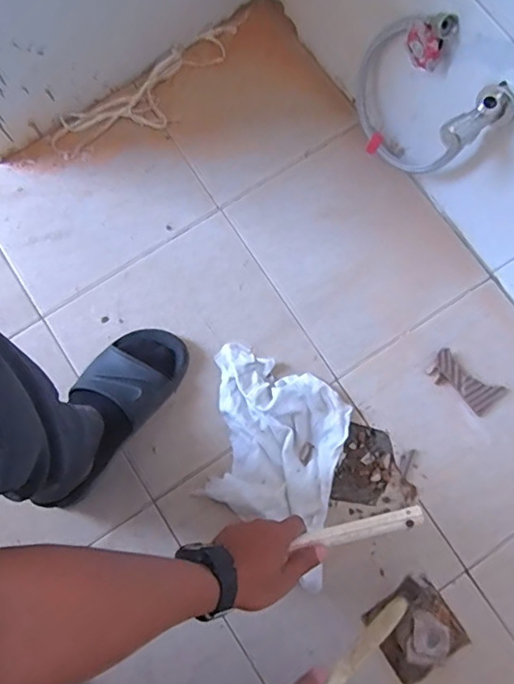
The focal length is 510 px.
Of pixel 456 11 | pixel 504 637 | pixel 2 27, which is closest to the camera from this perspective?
pixel 456 11

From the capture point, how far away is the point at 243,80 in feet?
2.621

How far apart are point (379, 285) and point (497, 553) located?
39.4 centimetres

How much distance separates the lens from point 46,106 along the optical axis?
2.350 ft

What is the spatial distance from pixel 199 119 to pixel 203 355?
36.5 cm

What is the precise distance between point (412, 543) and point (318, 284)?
37.3 cm

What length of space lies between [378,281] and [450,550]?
0.375 m

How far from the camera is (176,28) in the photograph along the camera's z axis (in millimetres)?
756

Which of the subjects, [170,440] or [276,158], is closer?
[170,440]

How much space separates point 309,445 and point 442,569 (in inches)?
9.10

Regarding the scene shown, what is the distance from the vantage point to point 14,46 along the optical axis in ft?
2.005

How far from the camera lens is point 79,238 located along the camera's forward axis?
2.423 ft

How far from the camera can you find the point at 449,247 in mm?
773

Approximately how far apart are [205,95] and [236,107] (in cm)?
5.3

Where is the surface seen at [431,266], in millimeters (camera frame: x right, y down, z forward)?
(257, -112, 762)

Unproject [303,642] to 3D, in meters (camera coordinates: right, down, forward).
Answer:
(0.059, 0.382, 0.659)

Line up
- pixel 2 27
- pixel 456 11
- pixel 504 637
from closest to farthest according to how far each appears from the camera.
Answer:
pixel 456 11
pixel 2 27
pixel 504 637

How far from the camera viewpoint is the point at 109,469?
68.6cm

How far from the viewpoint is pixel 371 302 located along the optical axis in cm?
74.4

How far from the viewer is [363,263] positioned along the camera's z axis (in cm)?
76.0

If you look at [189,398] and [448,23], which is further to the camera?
[189,398]

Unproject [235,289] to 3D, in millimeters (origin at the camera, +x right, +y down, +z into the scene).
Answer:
(-30, -76, 730)
